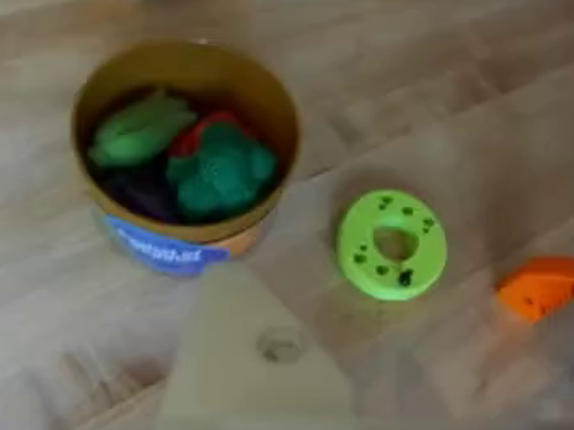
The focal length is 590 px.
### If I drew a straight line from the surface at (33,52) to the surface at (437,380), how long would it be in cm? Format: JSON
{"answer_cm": 42.1}

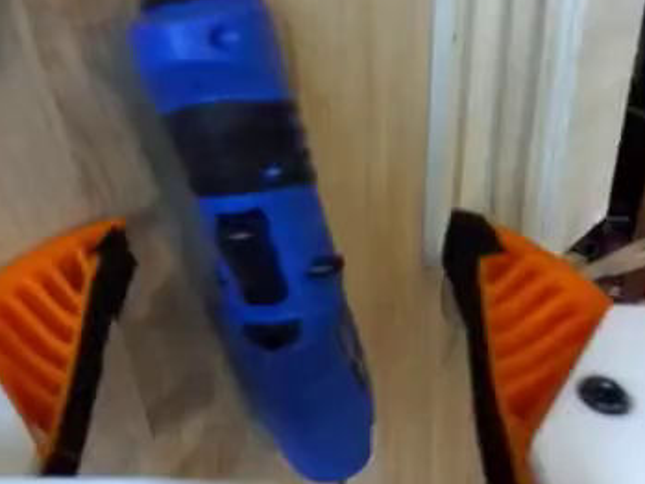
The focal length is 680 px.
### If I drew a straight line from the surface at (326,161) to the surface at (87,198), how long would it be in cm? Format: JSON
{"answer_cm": 10.8}

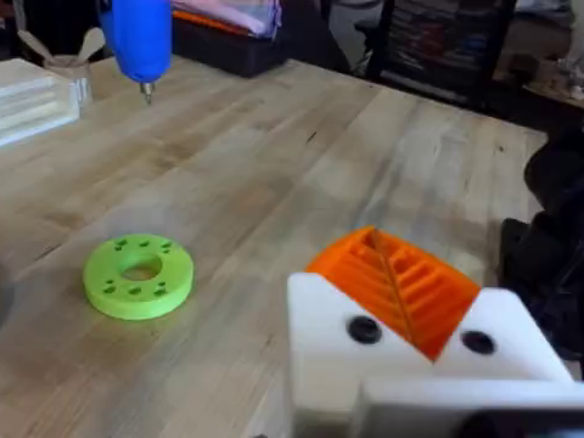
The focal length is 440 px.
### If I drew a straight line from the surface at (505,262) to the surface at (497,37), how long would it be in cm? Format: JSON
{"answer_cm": 138.5}

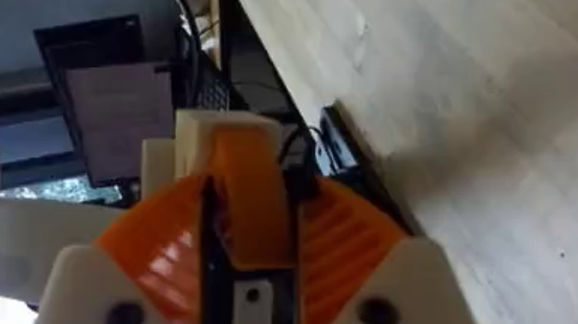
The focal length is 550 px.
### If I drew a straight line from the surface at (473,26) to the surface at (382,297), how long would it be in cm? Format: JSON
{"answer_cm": 21.2}

